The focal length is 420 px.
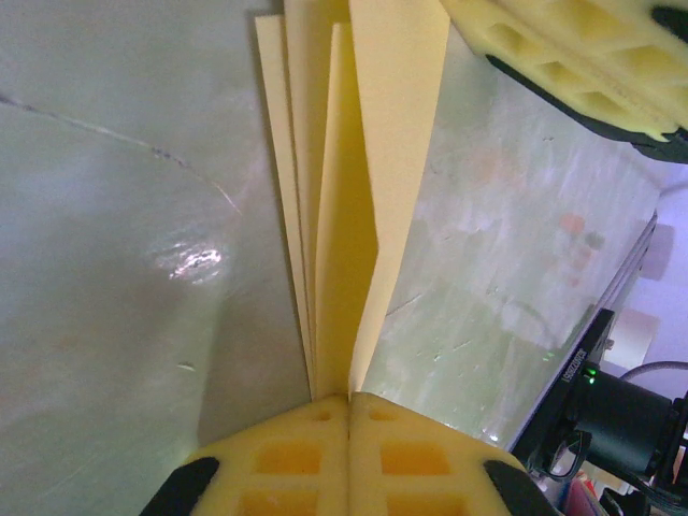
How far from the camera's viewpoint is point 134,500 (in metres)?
0.061

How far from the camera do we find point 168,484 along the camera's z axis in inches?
2.29

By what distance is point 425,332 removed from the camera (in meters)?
0.117

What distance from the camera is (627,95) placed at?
72mm

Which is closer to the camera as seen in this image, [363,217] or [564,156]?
[363,217]

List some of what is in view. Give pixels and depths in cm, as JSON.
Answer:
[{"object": "layers", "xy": [355, 161], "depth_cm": 6.7}]

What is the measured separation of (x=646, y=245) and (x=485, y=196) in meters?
0.527

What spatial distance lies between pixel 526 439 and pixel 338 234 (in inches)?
10.55

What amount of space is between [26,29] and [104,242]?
0.021 meters

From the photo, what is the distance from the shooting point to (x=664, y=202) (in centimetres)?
51.8

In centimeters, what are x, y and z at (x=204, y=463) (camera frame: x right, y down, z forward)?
(-2.1, 3.1, 6.3)

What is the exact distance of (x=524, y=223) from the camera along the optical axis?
0.151m

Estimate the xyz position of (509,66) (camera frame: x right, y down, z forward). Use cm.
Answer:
(3.5, -4.0, 8.8)

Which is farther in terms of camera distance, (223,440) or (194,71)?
(223,440)

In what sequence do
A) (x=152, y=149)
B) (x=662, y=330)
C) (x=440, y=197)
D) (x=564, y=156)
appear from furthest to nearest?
(x=662, y=330) → (x=564, y=156) → (x=440, y=197) → (x=152, y=149)

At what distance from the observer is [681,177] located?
0.497 m

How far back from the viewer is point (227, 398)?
6.8 centimetres
